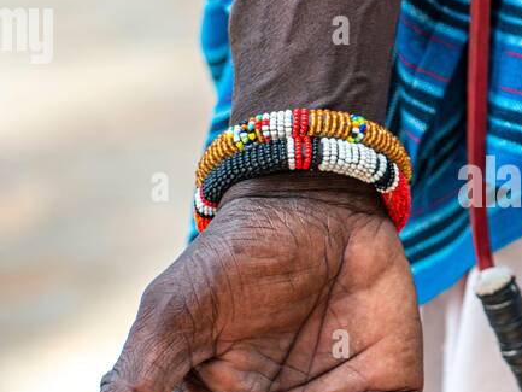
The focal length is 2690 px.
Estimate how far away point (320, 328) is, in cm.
108.0
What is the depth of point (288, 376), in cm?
107.4
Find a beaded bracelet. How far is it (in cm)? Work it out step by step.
Pixel: (305, 159)
Edges: (197, 183), (400, 170)
Span in the image = √((400 − 197)² + (183 − 170)²) = 203 px
Real span ≈ 8.2 cm
Depth = focal length × real span ÷ span in the image = 2690 × 8.2 ÷ 203 = 108.7 cm
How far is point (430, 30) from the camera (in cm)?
120.9
